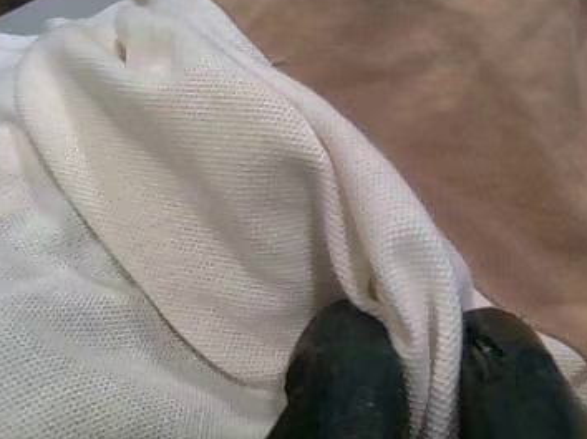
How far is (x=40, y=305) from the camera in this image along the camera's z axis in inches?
3.89

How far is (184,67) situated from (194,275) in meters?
0.034

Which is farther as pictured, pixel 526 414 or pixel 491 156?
pixel 491 156

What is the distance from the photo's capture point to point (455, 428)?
7.4 centimetres

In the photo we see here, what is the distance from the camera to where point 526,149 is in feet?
0.368

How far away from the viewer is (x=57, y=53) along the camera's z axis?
132mm

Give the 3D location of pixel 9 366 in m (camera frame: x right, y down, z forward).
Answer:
(-0.037, 0.019, 0.089)

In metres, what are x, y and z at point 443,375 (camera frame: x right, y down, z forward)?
(0.017, 0.018, 0.076)

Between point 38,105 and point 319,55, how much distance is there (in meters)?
0.052

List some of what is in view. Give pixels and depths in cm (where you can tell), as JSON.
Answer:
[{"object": "white mesh shirt", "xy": [73, 299]}, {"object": "tan cloth", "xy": [523, 131], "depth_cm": 11.3}]

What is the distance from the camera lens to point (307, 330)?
0.294 feet

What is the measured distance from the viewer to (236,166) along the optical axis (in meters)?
0.102

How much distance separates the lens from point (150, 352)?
0.321 ft

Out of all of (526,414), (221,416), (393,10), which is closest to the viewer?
(526,414)

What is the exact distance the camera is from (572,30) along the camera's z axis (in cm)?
12.8

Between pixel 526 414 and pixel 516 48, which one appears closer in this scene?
pixel 526 414

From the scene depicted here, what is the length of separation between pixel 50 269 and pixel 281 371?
3.9 cm

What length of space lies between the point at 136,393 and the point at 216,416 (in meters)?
0.011
